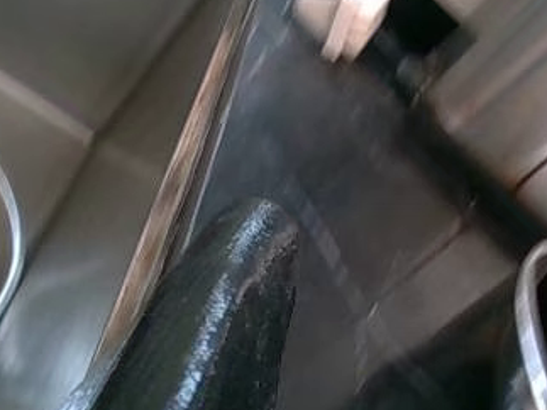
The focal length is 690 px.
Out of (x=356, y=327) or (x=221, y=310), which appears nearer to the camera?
(x=221, y=310)

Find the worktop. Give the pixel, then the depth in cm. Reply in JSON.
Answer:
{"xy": [319, 187], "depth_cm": 20.8}

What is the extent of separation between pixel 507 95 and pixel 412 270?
0.12 m

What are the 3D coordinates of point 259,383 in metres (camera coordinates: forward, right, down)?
(0.070, -0.001, 0.018)

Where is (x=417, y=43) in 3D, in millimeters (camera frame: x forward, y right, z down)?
(373, 81, -92)

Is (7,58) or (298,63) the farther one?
(7,58)

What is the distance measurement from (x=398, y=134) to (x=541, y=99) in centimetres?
6.6

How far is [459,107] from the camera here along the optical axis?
0.967 feet

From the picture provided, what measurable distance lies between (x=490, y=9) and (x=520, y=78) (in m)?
0.06

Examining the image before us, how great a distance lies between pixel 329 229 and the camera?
19.4cm

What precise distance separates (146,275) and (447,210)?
0.481ft

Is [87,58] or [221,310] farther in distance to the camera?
[87,58]

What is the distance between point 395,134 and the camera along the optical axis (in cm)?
27.6

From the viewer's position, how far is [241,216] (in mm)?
91

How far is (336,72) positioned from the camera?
281mm

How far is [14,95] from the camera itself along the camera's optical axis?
50.2 cm

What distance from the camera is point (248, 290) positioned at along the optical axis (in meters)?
0.07

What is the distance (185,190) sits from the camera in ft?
0.57
